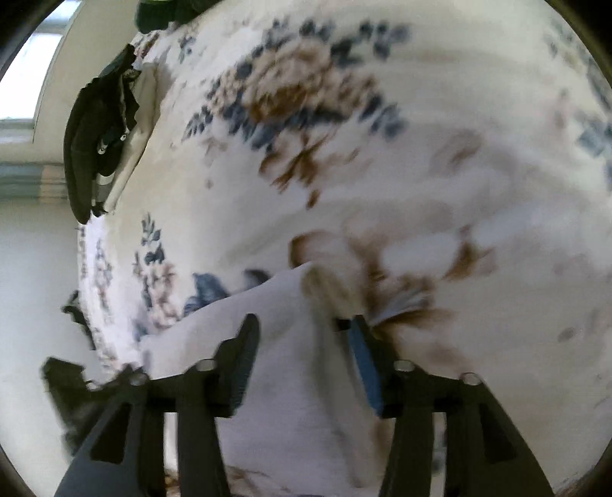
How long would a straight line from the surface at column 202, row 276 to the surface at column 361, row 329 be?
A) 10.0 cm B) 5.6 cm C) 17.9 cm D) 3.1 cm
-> C) 17.9 cm
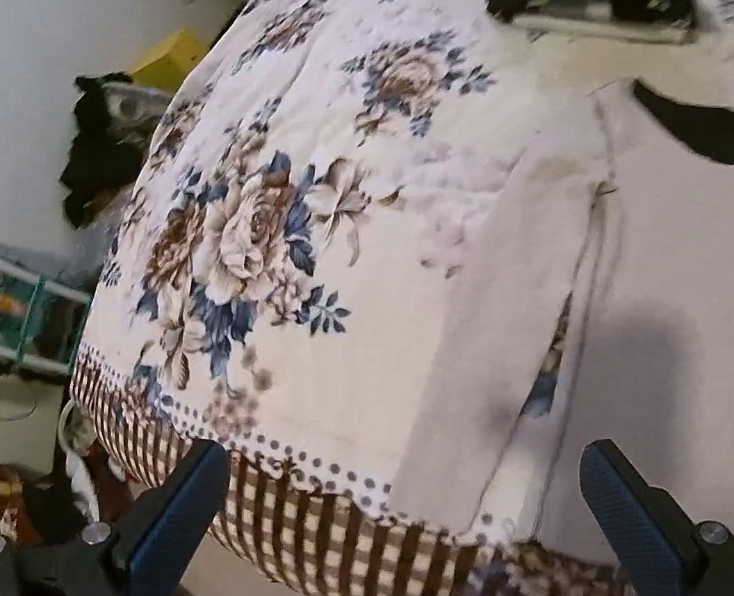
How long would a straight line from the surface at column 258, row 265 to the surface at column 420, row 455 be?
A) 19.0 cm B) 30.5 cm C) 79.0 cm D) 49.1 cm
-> B) 30.5 cm
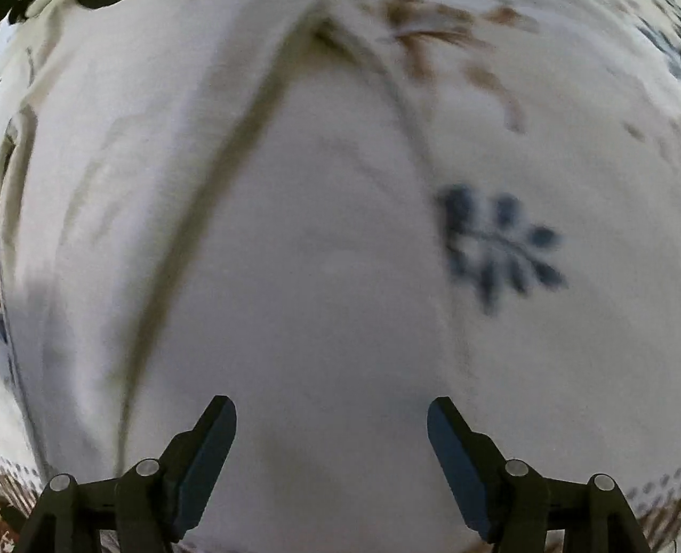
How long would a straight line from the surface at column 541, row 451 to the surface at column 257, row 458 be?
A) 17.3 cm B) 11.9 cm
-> B) 11.9 cm
